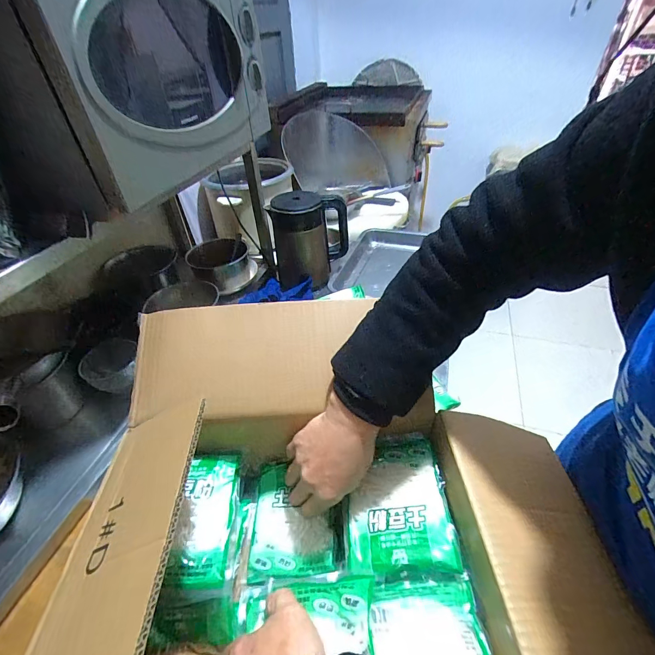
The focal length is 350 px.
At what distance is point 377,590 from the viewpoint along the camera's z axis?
348mm

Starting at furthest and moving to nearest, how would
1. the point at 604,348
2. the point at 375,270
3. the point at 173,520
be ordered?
the point at 604,348, the point at 375,270, the point at 173,520

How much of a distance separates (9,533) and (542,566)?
0.683 meters

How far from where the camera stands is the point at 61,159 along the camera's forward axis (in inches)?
16.42

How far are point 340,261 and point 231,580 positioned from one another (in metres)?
0.787

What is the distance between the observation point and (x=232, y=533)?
0.447 m

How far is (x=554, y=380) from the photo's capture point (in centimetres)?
153.8

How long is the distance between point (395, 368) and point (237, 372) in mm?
210

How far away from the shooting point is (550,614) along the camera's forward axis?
0.290 meters

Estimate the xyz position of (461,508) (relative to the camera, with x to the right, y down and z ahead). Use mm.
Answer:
(152, 206, 401)

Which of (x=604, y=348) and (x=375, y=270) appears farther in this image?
(x=604, y=348)

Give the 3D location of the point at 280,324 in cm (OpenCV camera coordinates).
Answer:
(-6.3, -0.4, 47.5)

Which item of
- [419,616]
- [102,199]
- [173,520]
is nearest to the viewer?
[173,520]

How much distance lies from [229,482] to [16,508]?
34.9cm

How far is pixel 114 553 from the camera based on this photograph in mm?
310

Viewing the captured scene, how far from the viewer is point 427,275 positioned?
375 mm

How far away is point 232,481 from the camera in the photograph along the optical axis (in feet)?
1.489

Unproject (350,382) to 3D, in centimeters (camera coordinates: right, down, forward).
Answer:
(2.5, 6.0, 37.9)

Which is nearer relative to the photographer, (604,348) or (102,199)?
(102,199)

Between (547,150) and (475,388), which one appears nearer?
(547,150)

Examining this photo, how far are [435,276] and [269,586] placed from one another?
0.389 meters

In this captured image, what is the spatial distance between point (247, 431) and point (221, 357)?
10.4cm

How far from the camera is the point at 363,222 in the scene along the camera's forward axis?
1214mm
